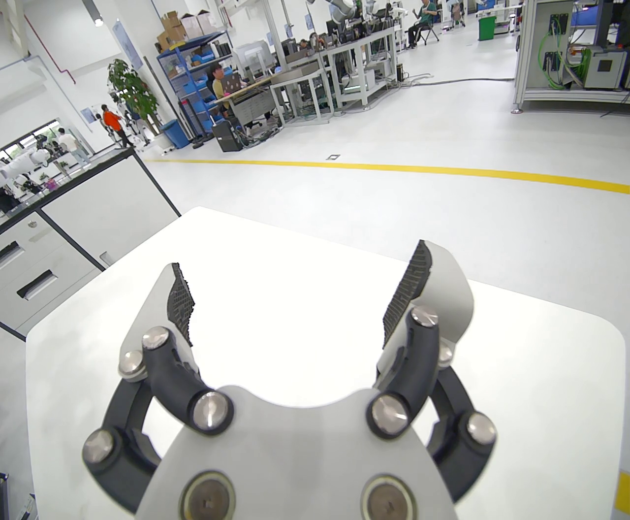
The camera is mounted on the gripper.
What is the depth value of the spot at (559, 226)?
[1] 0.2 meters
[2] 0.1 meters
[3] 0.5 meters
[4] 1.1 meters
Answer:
4
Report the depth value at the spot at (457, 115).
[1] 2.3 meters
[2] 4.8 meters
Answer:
1
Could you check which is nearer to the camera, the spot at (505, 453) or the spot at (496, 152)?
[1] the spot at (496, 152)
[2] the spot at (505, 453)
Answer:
2
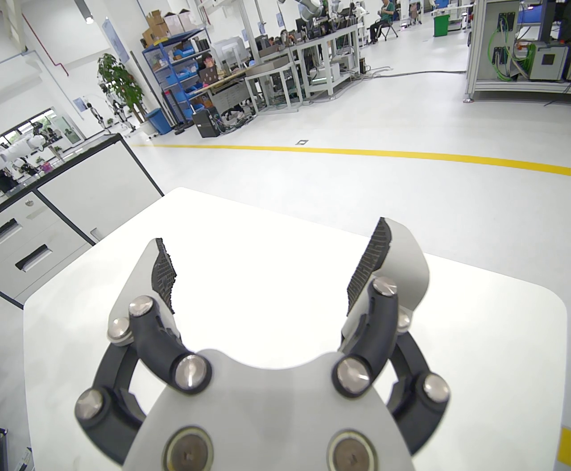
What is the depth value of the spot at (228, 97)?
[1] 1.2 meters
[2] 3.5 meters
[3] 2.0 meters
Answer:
2
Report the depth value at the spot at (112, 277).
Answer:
0.5 meters
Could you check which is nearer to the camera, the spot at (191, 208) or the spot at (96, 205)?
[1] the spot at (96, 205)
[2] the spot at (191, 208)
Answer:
2
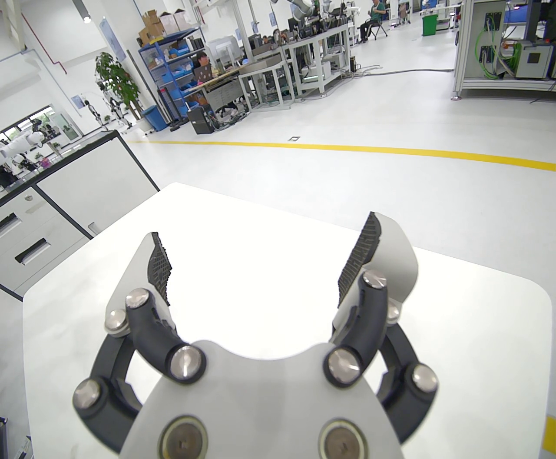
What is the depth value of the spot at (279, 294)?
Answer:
0.3 meters
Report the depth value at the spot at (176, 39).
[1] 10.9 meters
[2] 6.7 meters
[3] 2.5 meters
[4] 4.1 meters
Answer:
4
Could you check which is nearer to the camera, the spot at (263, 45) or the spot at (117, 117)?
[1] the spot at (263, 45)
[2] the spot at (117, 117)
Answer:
1
